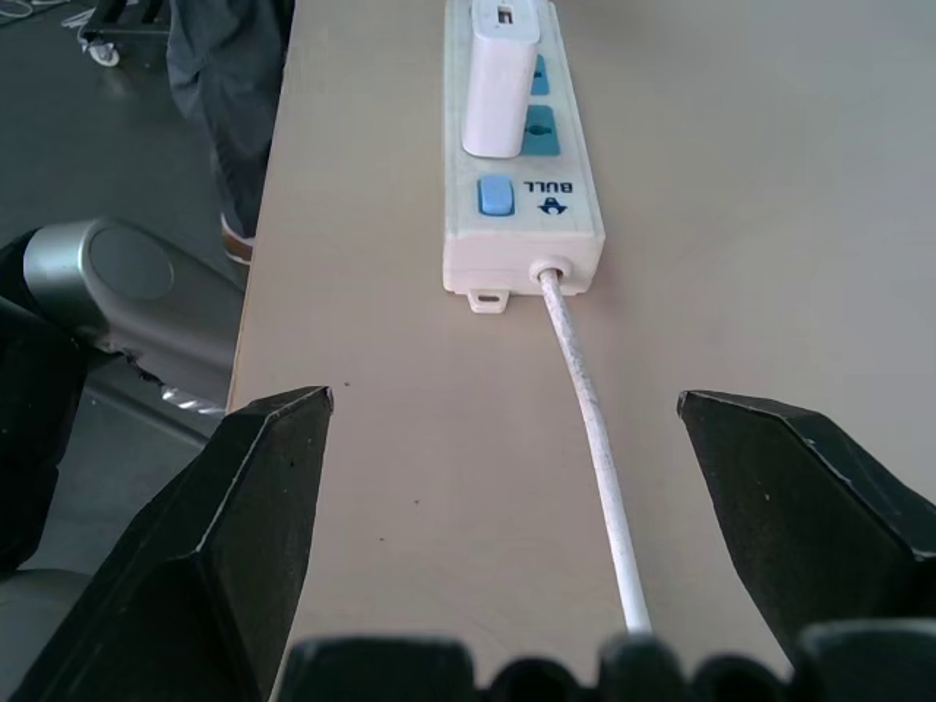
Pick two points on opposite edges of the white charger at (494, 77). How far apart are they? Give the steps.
Real span ≈ 2.2 cm
Opposite edges: (469, 76), (530, 80)
Apparent span = √((530 − 469)² + (80 − 76)²) = 61 px
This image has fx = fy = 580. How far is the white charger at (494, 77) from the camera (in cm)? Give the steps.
Depth = focal length × real span / apparent span = 580 × 2.2 / 61 = 20.9 cm
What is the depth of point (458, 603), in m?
0.173
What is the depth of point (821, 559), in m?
0.067
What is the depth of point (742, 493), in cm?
8.3
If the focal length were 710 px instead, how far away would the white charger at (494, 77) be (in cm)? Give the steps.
Depth = focal length × real span / apparent span = 710 × 2.2 / 61 = 25.6 cm
